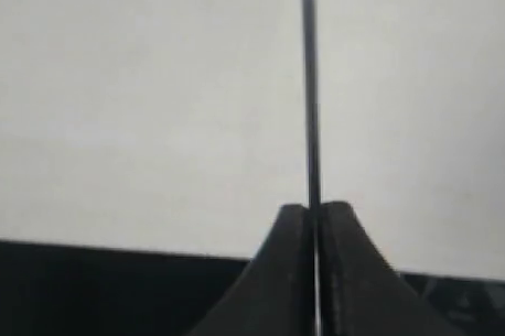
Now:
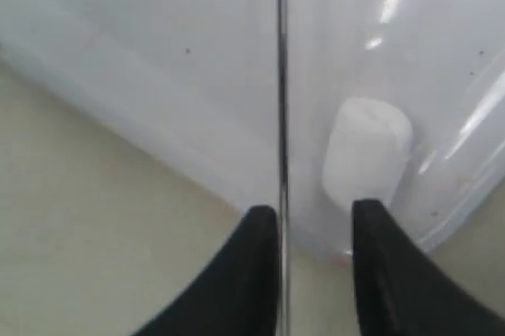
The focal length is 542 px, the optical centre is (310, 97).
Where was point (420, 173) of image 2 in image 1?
out of view
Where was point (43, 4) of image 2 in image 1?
out of view
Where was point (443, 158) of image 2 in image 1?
out of view
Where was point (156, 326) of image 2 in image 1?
on the gripper
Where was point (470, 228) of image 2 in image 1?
out of view
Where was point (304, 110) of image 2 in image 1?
out of view
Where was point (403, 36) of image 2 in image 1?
out of view
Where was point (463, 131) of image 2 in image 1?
out of view
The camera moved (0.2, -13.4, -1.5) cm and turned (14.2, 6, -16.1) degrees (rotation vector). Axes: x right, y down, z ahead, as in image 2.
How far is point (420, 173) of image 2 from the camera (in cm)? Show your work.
Match in image 1: out of view, so can't triangulate
Estimated depth ≈ 15.3 cm
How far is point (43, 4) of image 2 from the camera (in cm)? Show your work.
Match in image 1: out of view, so can't triangulate
Estimated depth ≈ 13.4 cm
